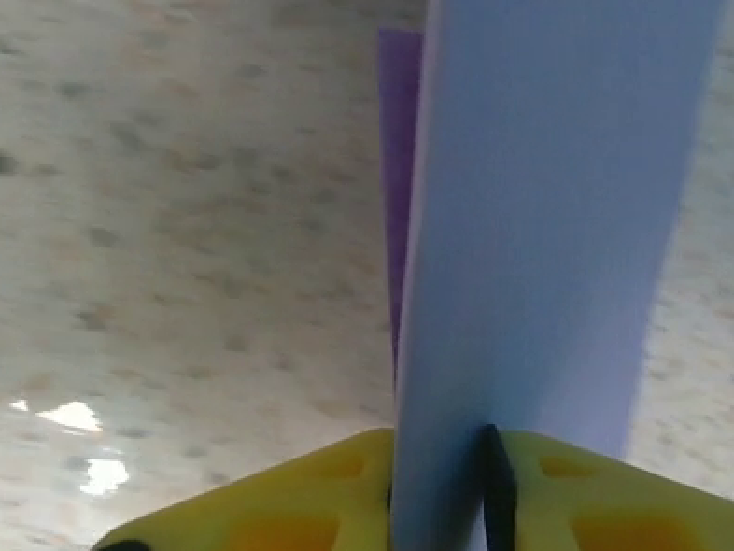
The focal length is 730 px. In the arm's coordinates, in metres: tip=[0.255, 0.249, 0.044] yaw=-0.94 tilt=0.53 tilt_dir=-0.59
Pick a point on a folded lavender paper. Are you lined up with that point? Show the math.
Folded lavender paper: at (589, 113)
Spot straight below the gripper: (452, 465)
Error right in the picture ≈ 0.039 m
Error up in the picture ≈ 0.038 m
Picture right, in the arm's axes = (cos(yaw), sin(yaw)) = (cos(-0.94), sin(-0.94)) = (0.590, -0.808)
Picture up, in the arm's axes = (-sin(yaw), cos(yaw)) = (0.808, 0.590)
Move = error right × picture right + error up × picture up = 0.039 × (0.590, -0.808) + 0.038 × (0.808, 0.590) = (0.054, -0.009) m
New position = tip + move = (0.255, 0.249) + (0.054, -0.009) = (0.309, 0.240) m
Distance to move = √(0.054² + (-0.009)²) = 0.055 m
Lined up (within 0.02 m)? 0.055 ≥ 0.02, so no
